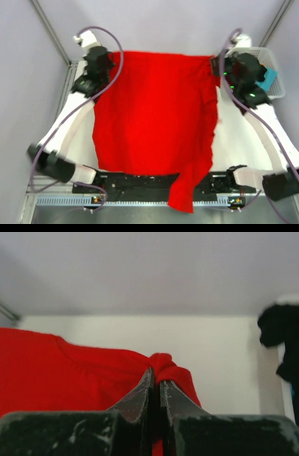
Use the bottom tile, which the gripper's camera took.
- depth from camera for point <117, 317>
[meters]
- 0.705m
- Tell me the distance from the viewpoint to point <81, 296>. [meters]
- 0.695m
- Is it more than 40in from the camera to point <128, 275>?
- no
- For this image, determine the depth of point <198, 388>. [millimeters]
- 495mm
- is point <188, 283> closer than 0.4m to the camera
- no
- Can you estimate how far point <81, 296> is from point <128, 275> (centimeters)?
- 21.4cm
